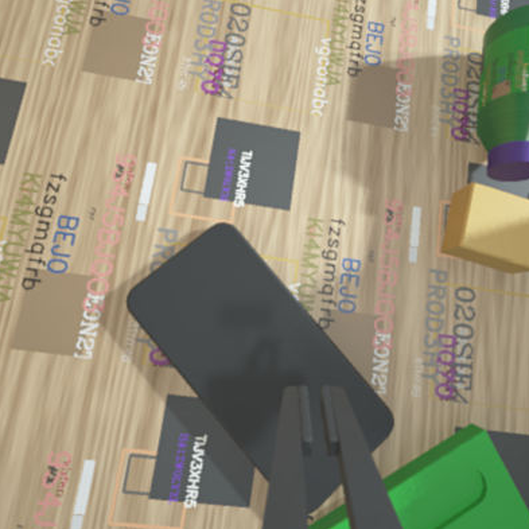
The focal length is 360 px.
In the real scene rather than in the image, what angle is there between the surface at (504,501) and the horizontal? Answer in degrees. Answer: 0
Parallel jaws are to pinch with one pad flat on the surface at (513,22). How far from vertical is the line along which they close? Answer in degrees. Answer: 48
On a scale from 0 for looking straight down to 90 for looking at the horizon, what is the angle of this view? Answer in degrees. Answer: 8
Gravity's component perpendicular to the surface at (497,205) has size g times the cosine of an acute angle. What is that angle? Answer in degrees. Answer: 0
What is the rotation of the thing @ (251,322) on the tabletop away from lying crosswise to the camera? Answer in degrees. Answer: 50
